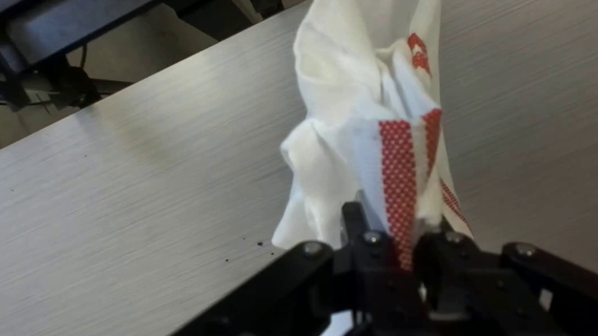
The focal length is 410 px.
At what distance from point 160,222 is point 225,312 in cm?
32.1

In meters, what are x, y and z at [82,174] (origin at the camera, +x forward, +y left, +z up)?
(0.388, 0.200, -0.006)

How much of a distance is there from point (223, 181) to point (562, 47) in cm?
31.5

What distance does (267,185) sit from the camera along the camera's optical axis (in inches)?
14.97

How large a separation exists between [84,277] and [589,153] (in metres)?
0.48

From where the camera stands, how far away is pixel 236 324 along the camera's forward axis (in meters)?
0.09

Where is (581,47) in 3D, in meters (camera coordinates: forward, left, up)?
(0.343, -0.238, 0.102)

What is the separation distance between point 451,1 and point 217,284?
1.081 feet

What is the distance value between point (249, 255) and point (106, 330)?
16.3cm

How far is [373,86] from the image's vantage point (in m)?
0.15

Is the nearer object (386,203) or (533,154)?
(386,203)

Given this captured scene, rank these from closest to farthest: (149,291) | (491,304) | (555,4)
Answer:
(491,304) → (555,4) → (149,291)

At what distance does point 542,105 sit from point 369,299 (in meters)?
0.34

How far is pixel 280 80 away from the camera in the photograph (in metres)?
0.36

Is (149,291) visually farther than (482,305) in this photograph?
Yes

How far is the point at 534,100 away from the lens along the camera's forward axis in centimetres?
35.3

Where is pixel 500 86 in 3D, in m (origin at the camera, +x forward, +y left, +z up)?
(0.353, -0.173, 0.070)

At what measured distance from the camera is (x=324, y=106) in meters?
0.15

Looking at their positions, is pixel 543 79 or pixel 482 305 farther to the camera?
pixel 543 79

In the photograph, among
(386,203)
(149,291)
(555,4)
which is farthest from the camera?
(149,291)

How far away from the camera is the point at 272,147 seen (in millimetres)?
374

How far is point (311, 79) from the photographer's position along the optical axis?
6.09 inches

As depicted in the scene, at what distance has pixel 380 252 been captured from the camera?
4.69 inches
